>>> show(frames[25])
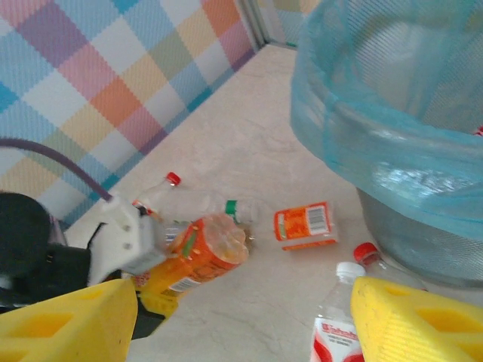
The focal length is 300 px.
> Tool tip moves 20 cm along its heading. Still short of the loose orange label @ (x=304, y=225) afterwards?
Yes
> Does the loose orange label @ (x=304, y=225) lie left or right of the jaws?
Right
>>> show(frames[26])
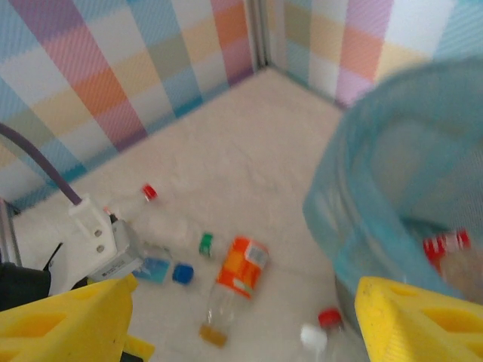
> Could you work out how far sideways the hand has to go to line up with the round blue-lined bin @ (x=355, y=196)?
8.0 cm right
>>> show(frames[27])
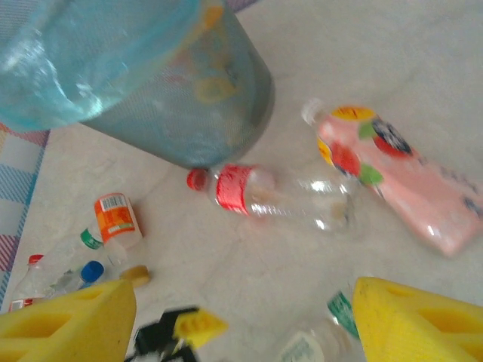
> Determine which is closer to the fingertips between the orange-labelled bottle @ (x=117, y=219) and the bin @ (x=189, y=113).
The bin
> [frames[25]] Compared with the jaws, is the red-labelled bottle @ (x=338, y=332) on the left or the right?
Right
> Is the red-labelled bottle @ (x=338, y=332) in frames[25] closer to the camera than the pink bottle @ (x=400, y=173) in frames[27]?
No
